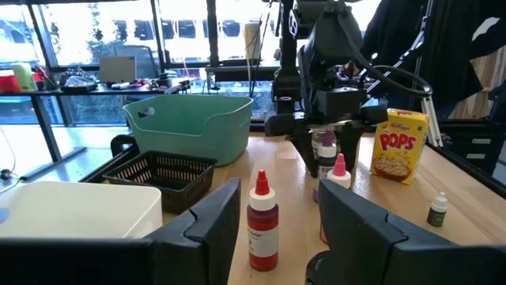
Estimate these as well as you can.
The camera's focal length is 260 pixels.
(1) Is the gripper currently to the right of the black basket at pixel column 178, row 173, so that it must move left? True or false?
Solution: True
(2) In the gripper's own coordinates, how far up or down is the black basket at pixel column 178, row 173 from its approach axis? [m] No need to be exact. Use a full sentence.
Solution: The up/down move of the end effector in its own frame that lines it up with the black basket at pixel column 178, row 173 is 0.16 m down.
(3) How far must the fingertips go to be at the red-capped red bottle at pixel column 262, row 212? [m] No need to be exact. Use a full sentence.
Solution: The red-capped red bottle at pixel column 262, row 212 lies roughly 0.16 m from the fingertips.
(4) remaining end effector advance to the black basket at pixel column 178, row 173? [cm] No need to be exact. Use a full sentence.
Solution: The remaining forward travel before the fingers are even with the black basket at pixel column 178, row 173 is 34 cm.
